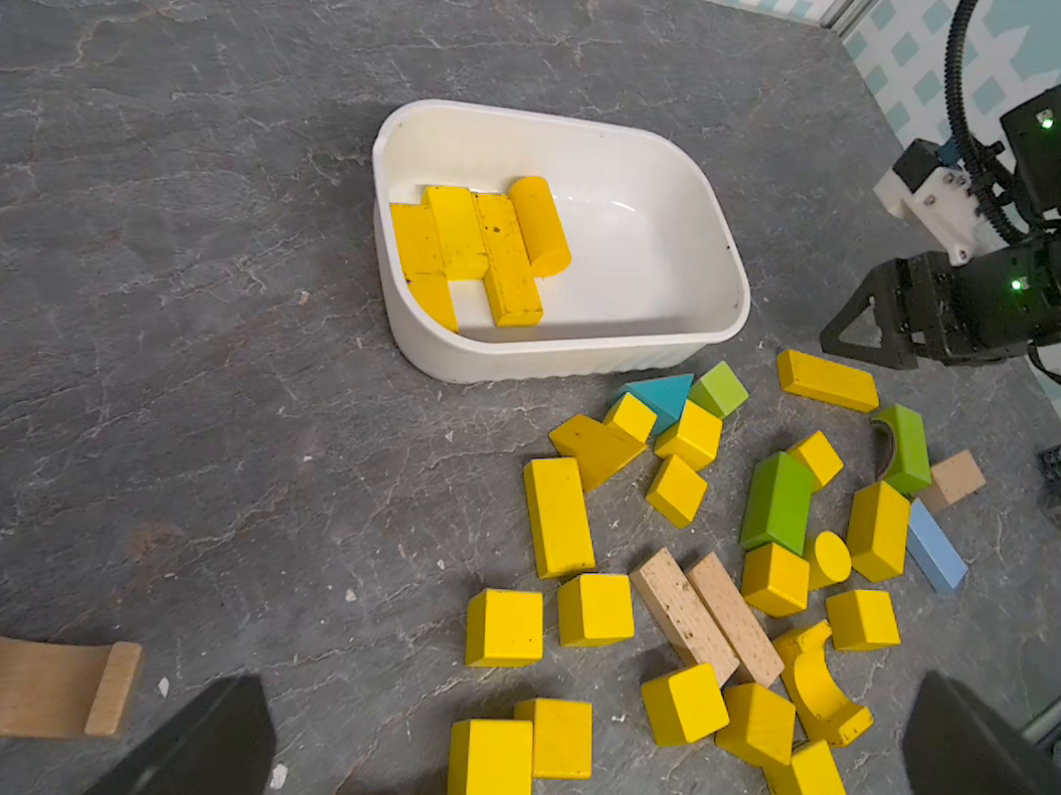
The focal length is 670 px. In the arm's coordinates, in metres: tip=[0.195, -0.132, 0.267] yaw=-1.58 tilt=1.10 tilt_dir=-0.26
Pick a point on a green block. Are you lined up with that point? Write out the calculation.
Green block: pixel (784, 478)
Where the gripper would land if lowered vertically: (314, 778)
Offset right in the picture ≈ 0.265 m
Offset up in the picture ≈ 0.161 m
Picture right, in the arm's axes = (cos(yaw), sin(yaw)) = (cos(-1.58), sin(-1.58)) = (-0.009, -1.000)
Picture up, in the arm's axes = (-sin(yaw), cos(yaw)) = (1.000, -0.009)
Move = offset right * picture right + offset up * picture up = 0.265 * (-0.009, -1.000) + 0.161 * (1.000, -0.009) = (0.159, -0.266) m
Goal = tip + move = (0.195, -0.132) + (0.159, -0.266) = (0.354, -0.398) m
Length of the move = sqrt(0.159^2 + (-0.266)^2) = 0.310 m
Lined up (within 0.02 m)? 0.310 >= 0.02, so no
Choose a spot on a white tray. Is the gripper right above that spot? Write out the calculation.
White tray: pixel (650, 294)
Where the gripper would land if lowered vertically: (314, 778)
Offset right in the picture ≈ 0.182 m
Offset up in the picture ≈ 0.293 m
Picture right, in the arm's axes = (cos(yaw), sin(yaw)) = (cos(-1.58), sin(-1.58)) = (-0.009, -1.000)
Picture up, in the arm's axes = (-sin(yaw), cos(yaw)) = (1.000, -0.009)
Move = offset right * picture right + offset up * picture up = 0.182 * (-0.009, -1.000) + 0.293 * (1.000, -0.009) = (0.291, -0.185) m
Goal = tip + move = (0.195, -0.132) + (0.291, -0.185) = (0.486, -0.317) m
Length of the move = sqrt(0.291^2 + (-0.185)^2) = 0.345 m
Lined up (within 0.02 m)? 0.345 >= 0.02, so no
